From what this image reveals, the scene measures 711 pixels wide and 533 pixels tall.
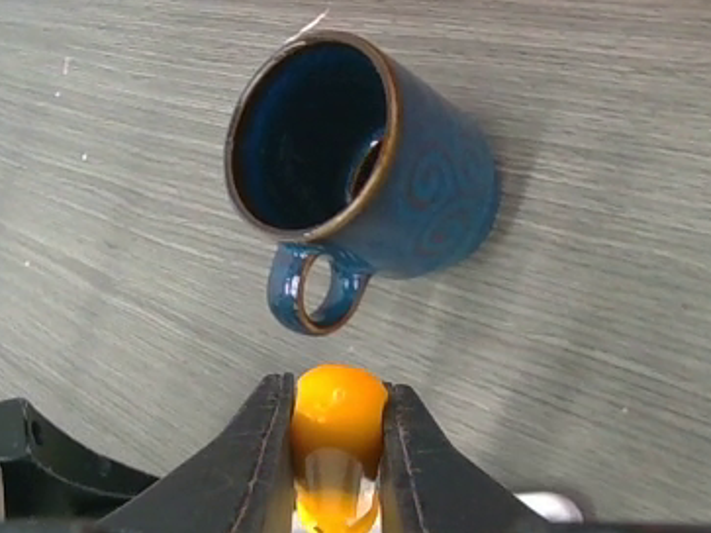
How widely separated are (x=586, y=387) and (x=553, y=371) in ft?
0.040

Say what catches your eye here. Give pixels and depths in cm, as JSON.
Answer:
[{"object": "dark blue mug", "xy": [379, 189], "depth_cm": 20.7}, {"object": "orange-handled screwdriver", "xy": [339, 400], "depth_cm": 12.4}]

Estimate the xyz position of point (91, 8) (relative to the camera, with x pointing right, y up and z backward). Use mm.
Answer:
(-153, 149, -450)

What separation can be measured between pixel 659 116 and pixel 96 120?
302mm

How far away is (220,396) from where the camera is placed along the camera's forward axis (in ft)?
1.091

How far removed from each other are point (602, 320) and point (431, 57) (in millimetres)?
123

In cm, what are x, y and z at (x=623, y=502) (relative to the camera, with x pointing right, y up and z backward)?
(8.1, -7.1, -22.8)

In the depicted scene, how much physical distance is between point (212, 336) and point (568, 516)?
176 millimetres

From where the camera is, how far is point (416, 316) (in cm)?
28.3

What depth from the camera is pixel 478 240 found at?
0.265 m

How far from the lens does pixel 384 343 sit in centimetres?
28.8

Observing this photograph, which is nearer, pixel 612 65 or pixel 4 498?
pixel 4 498

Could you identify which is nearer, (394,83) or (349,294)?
(394,83)

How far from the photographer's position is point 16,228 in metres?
0.456

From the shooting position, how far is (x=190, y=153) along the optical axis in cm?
37.4

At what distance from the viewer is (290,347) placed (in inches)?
12.39

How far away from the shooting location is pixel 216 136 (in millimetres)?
365

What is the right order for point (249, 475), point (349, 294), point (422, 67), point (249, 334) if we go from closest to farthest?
point (249, 475) < point (349, 294) < point (422, 67) < point (249, 334)
